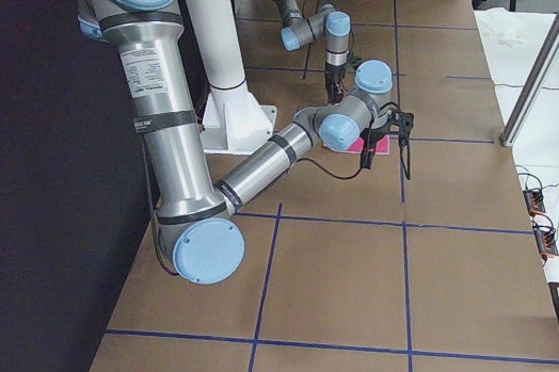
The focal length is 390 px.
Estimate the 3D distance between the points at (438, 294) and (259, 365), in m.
0.519
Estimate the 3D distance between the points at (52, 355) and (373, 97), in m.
0.989
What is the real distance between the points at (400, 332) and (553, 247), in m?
0.624
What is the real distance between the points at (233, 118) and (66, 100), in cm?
52.3
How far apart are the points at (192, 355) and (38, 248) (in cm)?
42.7
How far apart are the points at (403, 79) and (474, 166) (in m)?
0.552
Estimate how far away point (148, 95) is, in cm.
58.2
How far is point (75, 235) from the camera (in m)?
1.014
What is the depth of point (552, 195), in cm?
144.1
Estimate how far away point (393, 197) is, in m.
1.304
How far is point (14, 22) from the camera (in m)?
0.745
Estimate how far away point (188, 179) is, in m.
0.630
